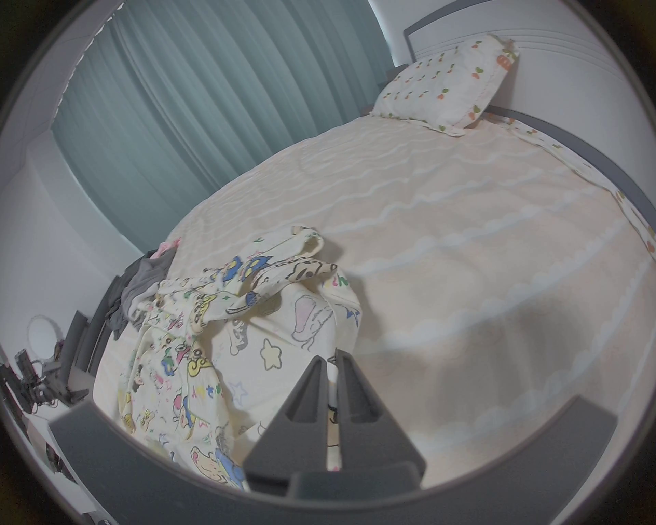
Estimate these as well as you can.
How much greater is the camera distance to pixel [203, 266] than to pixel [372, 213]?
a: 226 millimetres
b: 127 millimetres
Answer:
b
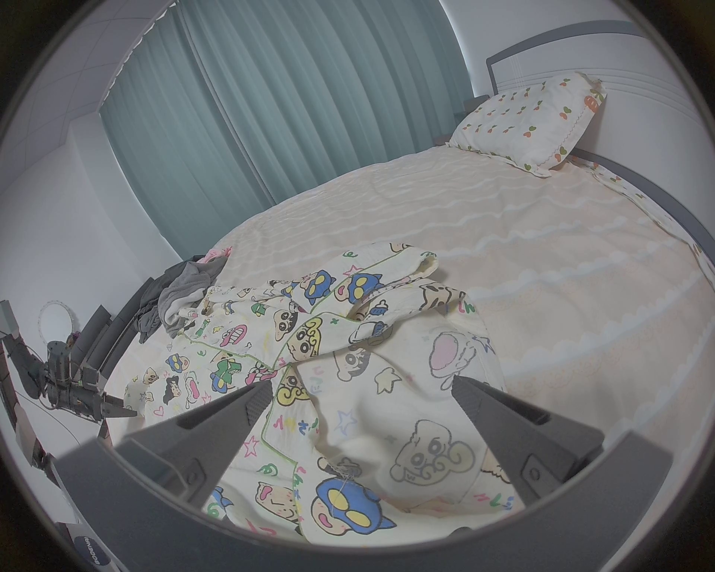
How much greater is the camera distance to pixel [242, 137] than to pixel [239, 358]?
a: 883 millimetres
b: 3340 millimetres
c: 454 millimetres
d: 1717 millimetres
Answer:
a
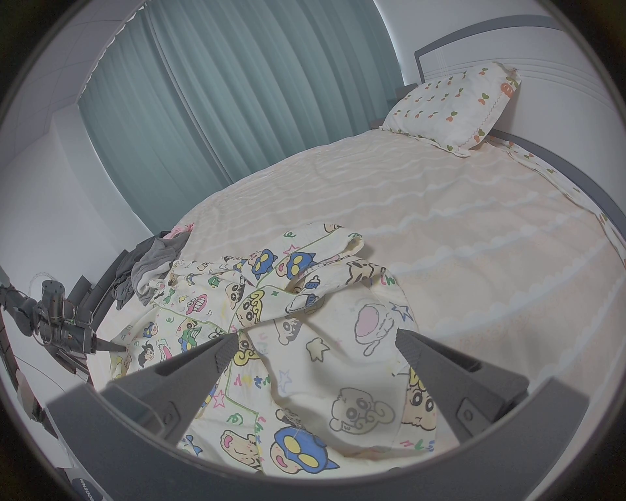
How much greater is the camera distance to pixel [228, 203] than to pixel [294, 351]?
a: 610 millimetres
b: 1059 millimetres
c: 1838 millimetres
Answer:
a
